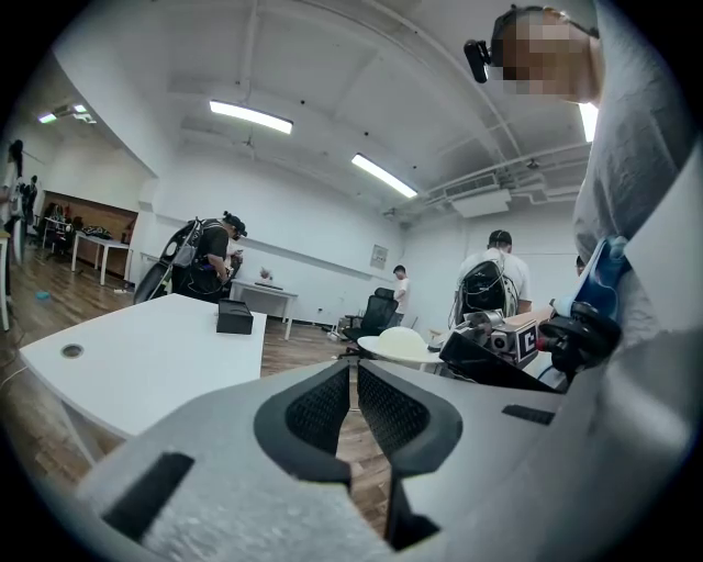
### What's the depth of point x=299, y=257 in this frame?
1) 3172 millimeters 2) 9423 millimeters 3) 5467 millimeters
1)

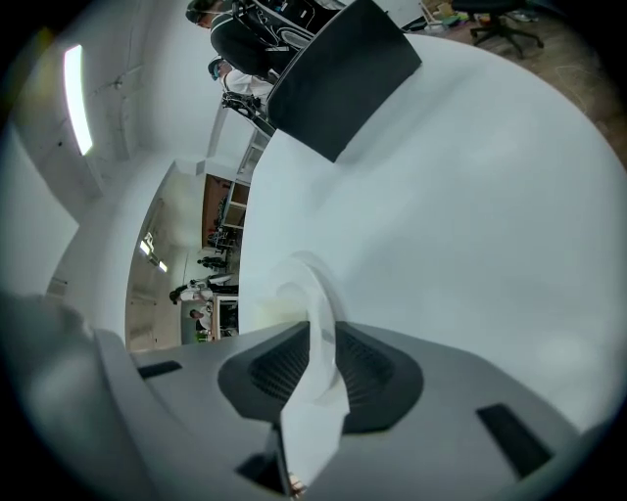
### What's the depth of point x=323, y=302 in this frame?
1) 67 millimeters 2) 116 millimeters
2)

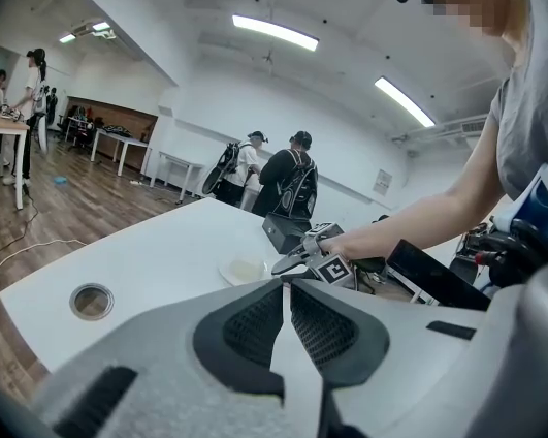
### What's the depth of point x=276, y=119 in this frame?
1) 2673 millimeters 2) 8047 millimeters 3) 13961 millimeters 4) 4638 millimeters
1)

